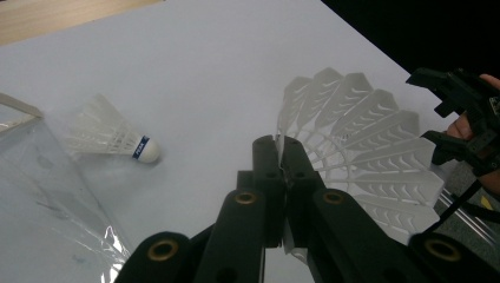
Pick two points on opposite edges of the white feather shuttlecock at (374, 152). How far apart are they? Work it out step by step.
Physical size ≈ 8.6 cm
Edges: (288, 86), (436, 200)
Size in pixels = √((436 - 288)² + (200 - 86)²) = 187 px
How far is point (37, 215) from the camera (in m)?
0.23
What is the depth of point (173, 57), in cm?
35.6
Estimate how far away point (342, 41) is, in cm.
47.2
